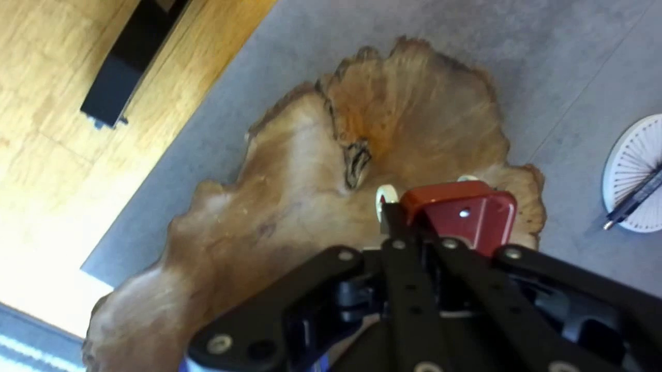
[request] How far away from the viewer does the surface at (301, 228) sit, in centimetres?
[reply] From the viewpoint of this photo, the surface at (301, 228) is 26.1 cm away.
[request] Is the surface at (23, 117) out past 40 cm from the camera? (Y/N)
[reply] Y
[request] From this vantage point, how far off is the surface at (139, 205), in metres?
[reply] The range from the camera to the surface at (139, 205) is 0.251 m.
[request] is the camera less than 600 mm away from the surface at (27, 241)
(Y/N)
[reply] N
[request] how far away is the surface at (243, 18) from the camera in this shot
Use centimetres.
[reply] The distance from the camera to the surface at (243, 18) is 94.1 cm.
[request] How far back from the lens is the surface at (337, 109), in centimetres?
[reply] The distance from the camera to the surface at (337, 109) is 21.5 cm.
